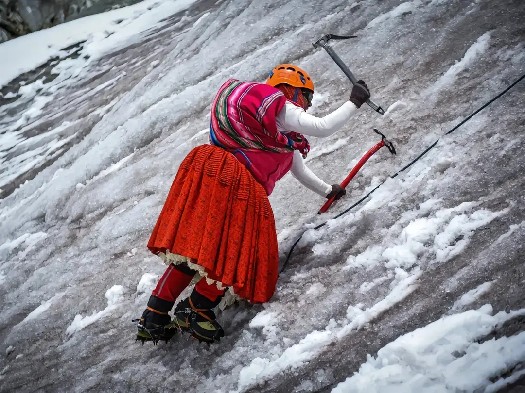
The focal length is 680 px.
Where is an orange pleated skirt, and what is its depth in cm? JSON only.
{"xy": [220, 223], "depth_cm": 328.2}
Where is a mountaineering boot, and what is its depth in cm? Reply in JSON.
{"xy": [198, 318], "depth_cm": 339.2}
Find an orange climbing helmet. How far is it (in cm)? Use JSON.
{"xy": [289, 77], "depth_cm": 348.0}
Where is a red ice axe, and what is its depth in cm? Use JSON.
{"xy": [360, 165], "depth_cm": 401.1}
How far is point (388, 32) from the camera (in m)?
4.610
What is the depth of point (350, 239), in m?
3.656
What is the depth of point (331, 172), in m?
4.261
